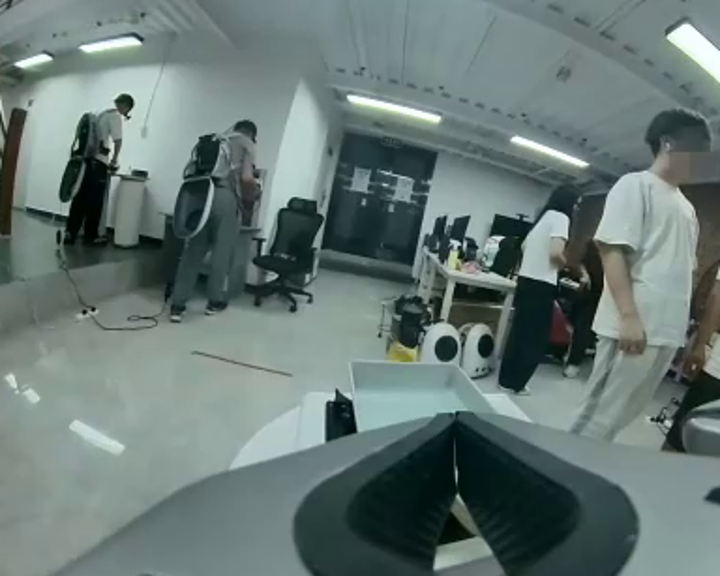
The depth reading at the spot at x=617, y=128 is 216 cm.
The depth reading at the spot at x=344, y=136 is 470 cm.
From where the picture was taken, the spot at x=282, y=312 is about 283 cm away.
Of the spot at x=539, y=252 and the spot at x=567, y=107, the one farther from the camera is the spot at x=567, y=107.
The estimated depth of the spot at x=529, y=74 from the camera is 205 cm.
